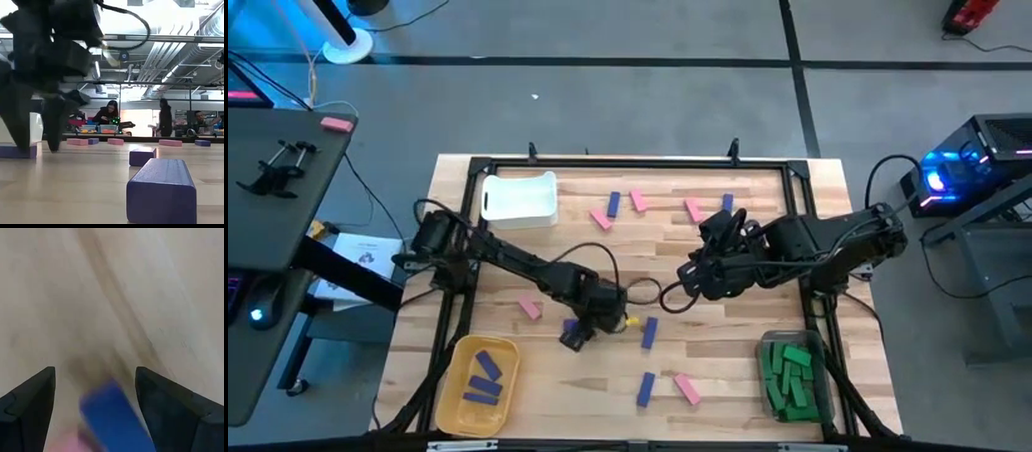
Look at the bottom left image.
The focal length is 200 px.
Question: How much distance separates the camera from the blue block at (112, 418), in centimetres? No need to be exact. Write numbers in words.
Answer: twelve centimetres

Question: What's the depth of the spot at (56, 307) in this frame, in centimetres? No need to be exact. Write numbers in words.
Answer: eleven centimetres

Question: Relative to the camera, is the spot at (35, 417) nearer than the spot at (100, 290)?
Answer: yes

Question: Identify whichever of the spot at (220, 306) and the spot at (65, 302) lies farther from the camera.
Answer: the spot at (220, 306)

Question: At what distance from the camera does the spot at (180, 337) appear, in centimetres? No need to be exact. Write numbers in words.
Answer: thirteen centimetres

